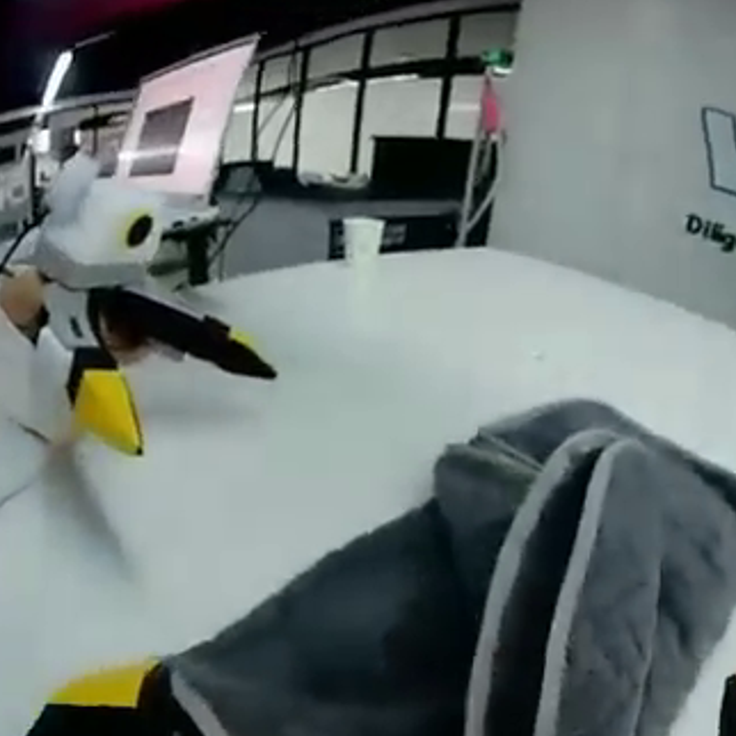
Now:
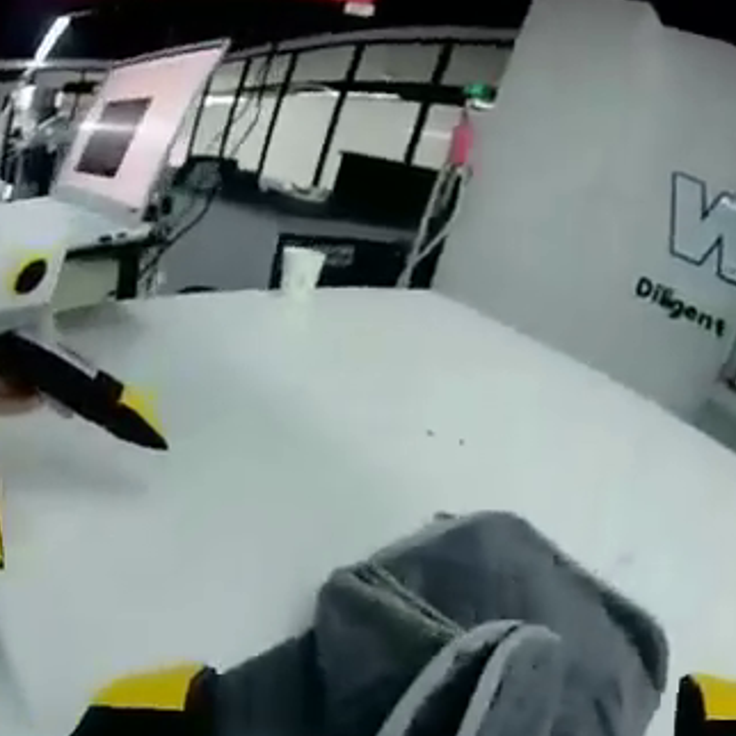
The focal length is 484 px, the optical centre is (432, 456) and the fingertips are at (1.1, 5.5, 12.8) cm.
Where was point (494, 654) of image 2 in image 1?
[602, 455]
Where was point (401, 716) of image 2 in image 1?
[528, 512]
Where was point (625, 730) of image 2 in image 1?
[728, 567]
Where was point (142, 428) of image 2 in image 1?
[251, 360]
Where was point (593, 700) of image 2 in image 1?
[695, 543]
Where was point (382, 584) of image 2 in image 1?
[492, 447]
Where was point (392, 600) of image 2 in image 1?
[501, 459]
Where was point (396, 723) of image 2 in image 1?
[524, 518]
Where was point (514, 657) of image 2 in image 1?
[619, 459]
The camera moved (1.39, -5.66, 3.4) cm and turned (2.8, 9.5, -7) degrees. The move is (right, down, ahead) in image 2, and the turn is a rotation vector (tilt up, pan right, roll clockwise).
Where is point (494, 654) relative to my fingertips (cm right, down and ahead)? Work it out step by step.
Same point in image 1: (602, 455)
Lens distortion: too large to triangulate
Estimated depth ≈ 16.4 cm
Right of the camera ≈ 2.2 cm
Down from the camera ≈ 7.2 cm
From the fingertips = (right, down, depth) − fingertips = (2.2, 7.2, 16.4) − (1.1, 5.5, 12.8) = (1.1, 1.7, 3.6) cm
Is that point where the fingertips would close? no
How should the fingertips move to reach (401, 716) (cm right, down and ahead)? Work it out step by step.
Same point in image 1: (528, 512)
Lens distortion: too large to triangulate
Estimated depth ≈ 14.6 cm
Right of the camera ≈ -1.1 cm
Down from the camera ≈ 8.8 cm
From the fingertips = (right, down, depth) − fingertips = (-1.1, 8.8, 14.6) − (1.1, 5.5, 12.8) = (-2.2, 3.3, 1.8) cm
Is that point where the fingertips would close? no
